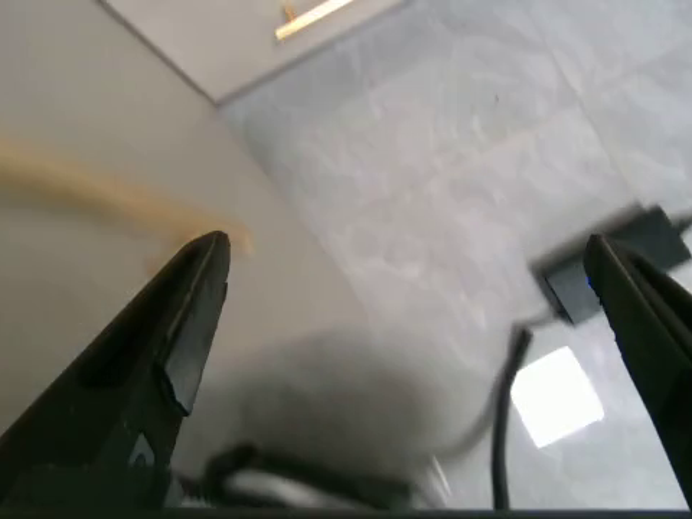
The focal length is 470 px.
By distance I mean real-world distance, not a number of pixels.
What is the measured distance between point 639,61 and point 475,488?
27.52 inches

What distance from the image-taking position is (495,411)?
2.375 ft

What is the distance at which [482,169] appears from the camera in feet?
2.33

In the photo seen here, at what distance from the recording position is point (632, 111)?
67.7cm

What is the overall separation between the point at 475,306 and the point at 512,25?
435mm

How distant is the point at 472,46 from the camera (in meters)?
0.71

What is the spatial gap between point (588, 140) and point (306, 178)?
0.44m

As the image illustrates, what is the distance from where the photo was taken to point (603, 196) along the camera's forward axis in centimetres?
69.0

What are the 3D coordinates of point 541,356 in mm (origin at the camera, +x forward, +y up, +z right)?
(709, -151, 302)

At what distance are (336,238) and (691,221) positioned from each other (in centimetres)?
53.4

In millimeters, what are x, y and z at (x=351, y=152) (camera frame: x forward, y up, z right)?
(736, 168, 9)

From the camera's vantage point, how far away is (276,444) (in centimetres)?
76.7

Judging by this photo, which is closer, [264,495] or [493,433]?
[264,495]

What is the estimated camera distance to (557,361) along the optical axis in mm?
703

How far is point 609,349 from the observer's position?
687 mm

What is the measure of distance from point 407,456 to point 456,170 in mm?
456

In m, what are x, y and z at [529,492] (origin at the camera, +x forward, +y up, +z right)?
(0.721, -0.367, 0.289)

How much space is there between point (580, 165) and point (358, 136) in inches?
13.47

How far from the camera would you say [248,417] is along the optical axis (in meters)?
0.77
